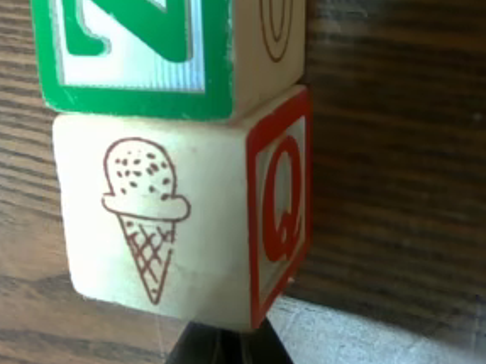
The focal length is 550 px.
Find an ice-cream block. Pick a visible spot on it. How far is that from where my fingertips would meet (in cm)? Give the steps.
Where the fingertips would meet: at (225, 331), depth ≈ 9.5 cm
Ice-cream block: at (185, 192), depth ≈ 7.1 cm
Forward = object depth - fingertip depth = 7.1 - 9.5 = -2.4 cm
Right of the fingertips ≈ -0.5 cm
Down from the fingertips ≈ -2.7 cm
Straight-line distance = sqrt(forward^2 + right^2 + down^2) = sqrt((-2.4)^2 + (-0.5)^2 + (-2.7)^2) = 3.6 cm
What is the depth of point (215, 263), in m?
0.072
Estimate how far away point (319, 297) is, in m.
0.102
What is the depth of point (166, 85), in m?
0.067
